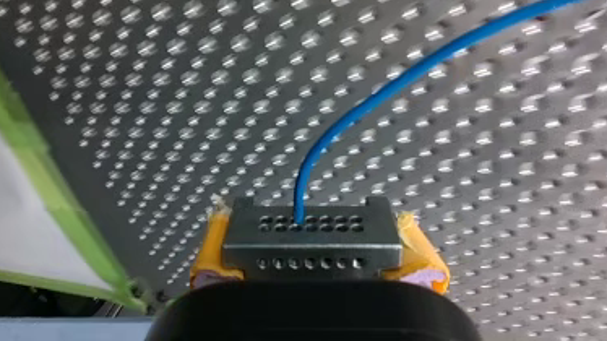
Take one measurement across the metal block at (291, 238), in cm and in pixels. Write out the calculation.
Physical size ≈ 4.0 cm
Opposite edges: (224, 238), (398, 238)
Size in the image = 398 − 224 = 174 px
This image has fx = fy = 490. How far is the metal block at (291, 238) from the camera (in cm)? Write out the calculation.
Depth = focal length × physical size / size in the image = 490 × 4.0 / 174 = 11.3 cm
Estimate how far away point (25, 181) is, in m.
0.411
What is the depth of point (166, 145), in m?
0.326
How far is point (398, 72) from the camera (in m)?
0.238
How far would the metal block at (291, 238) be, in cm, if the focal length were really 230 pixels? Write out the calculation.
Depth = focal length × physical size / size in the image = 230 × 4.0 / 174 = 5.3 cm
